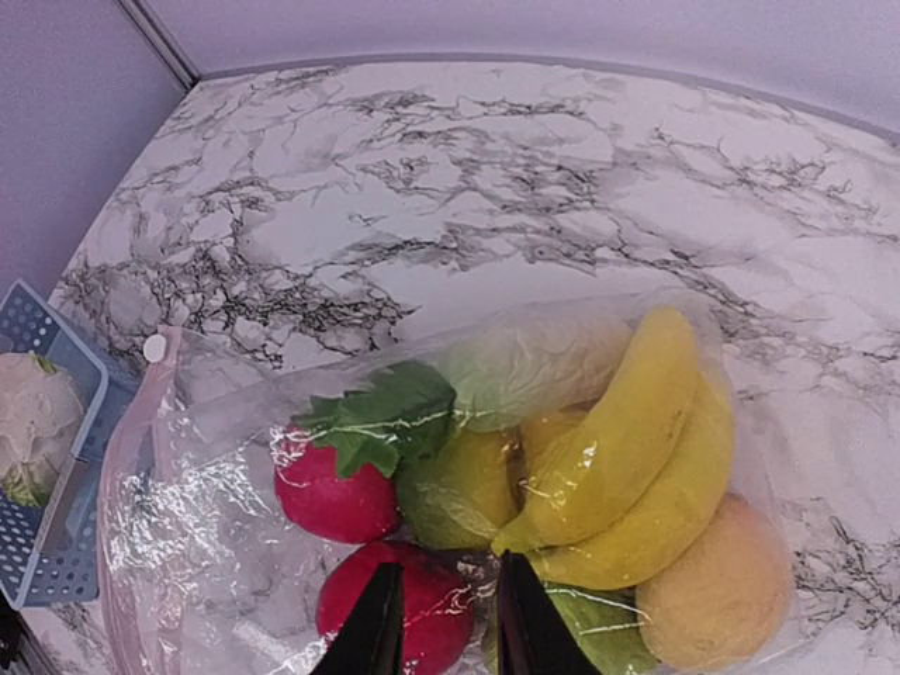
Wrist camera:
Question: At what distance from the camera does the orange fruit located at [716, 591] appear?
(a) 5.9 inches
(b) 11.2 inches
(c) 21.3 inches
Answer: a

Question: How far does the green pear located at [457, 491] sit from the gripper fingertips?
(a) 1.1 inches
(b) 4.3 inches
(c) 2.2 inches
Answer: b

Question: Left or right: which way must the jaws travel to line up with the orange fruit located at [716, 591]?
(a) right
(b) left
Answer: a

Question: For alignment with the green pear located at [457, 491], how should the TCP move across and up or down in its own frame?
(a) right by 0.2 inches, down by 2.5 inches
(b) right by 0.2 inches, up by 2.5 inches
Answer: a

